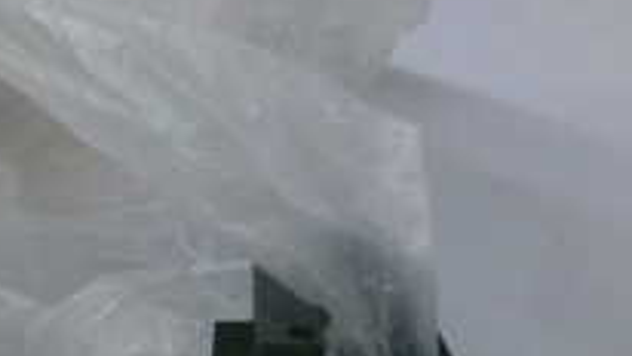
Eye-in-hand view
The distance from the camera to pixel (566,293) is 6.6 inches.
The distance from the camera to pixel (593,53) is 8.5 inches.
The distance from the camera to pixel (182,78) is 4.6 inches.
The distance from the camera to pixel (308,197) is 3.9 inches.
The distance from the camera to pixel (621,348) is 6.2 inches.
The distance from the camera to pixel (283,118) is 4.3 inches.
